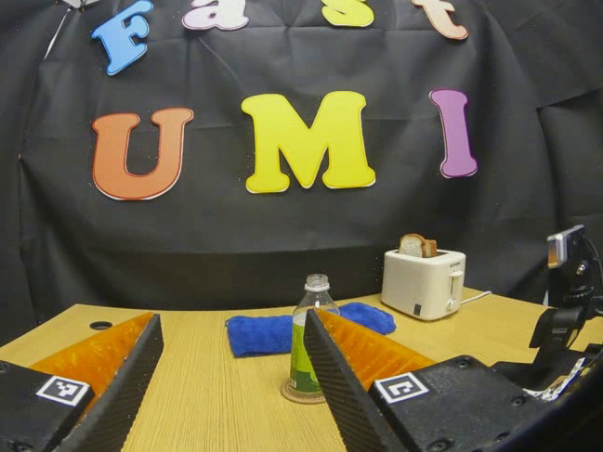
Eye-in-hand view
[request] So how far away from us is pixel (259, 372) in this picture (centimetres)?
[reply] 39.6 centimetres
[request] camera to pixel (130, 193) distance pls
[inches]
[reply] 24.4 inches
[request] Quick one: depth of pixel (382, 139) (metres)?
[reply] 0.718 metres
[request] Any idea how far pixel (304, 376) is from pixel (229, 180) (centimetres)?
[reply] 50.4 centimetres
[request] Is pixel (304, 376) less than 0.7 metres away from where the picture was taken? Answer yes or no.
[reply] Yes
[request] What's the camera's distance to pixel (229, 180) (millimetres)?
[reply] 656 millimetres
